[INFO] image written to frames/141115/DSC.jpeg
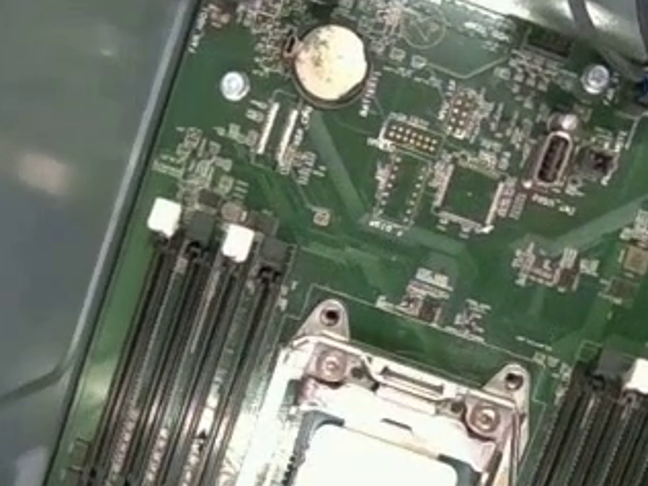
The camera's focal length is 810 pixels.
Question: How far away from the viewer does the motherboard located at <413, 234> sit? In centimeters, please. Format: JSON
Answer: {"value_cm": 23.5}

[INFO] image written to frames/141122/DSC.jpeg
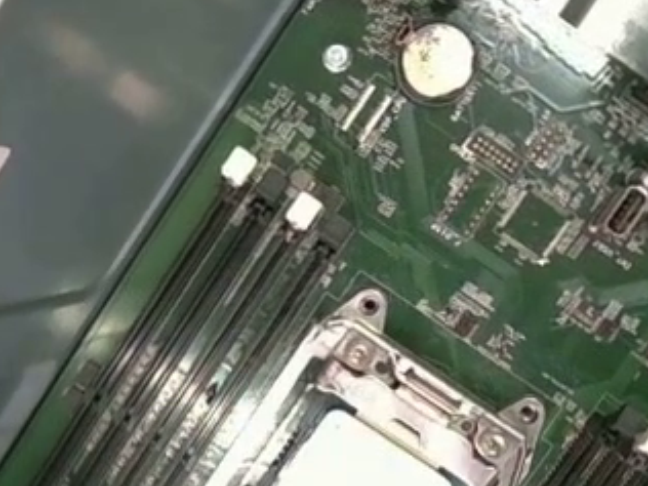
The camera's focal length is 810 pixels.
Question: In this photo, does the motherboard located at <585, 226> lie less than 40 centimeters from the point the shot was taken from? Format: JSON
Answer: {"value": true}

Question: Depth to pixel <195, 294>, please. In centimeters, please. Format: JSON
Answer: {"value_cm": 23.7}

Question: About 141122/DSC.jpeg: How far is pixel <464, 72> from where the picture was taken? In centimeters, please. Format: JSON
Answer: {"value_cm": 22.8}

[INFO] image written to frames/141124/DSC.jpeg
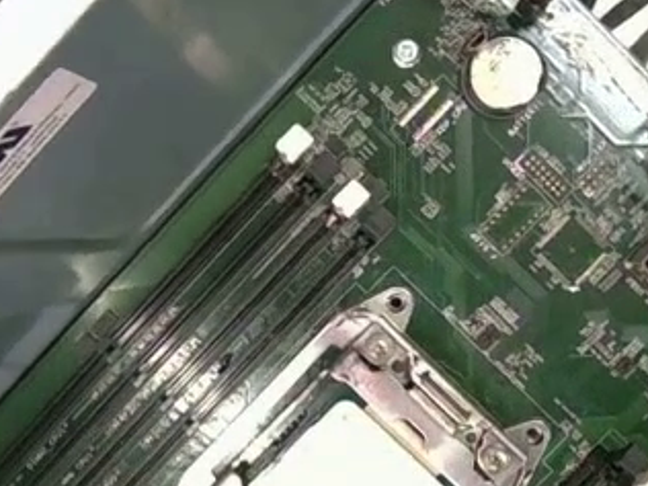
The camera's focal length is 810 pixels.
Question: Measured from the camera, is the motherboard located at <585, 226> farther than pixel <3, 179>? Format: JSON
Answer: {"value": true}

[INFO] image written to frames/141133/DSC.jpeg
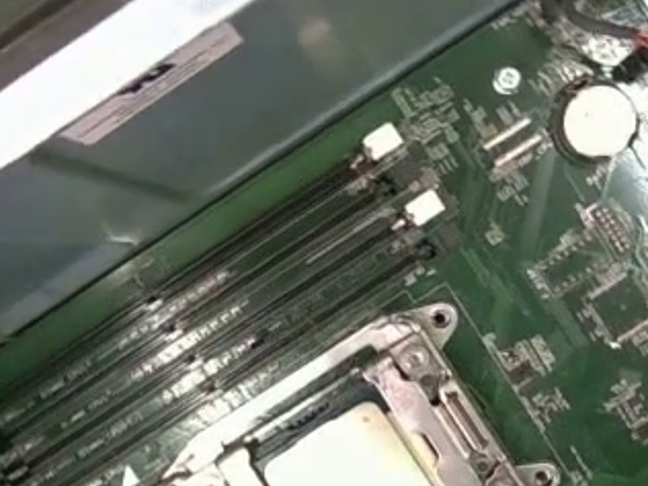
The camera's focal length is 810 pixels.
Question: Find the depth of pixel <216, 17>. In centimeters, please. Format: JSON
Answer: {"value_cm": 8.8}

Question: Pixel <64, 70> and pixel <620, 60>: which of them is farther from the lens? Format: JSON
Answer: {"value": "pixel <620, 60>"}

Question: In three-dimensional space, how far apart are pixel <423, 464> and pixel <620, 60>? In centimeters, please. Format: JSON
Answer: {"value_cm": 12.9}

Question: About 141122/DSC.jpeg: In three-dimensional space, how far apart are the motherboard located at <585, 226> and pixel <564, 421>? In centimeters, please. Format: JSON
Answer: {"value_cm": 5.8}

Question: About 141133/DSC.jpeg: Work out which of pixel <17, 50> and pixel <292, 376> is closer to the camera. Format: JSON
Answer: {"value": "pixel <17, 50>"}

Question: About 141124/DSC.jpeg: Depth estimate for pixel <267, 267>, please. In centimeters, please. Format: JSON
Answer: {"value_cm": 23.6}

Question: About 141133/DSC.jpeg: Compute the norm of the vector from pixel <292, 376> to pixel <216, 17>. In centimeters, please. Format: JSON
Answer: {"value_cm": 16.2}

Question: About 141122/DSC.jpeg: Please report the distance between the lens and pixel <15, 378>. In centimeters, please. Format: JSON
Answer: {"value_cm": 21.5}

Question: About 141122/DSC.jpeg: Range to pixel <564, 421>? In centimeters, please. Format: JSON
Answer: {"value_cm": 23.3}

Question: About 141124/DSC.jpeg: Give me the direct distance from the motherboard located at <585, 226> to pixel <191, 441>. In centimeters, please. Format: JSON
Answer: {"value_cm": 13.2}

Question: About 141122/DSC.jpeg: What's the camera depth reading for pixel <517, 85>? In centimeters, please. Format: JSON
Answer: {"value_cm": 23.3}

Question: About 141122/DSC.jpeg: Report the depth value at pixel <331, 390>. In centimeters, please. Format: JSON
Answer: {"value_cm": 23.0}

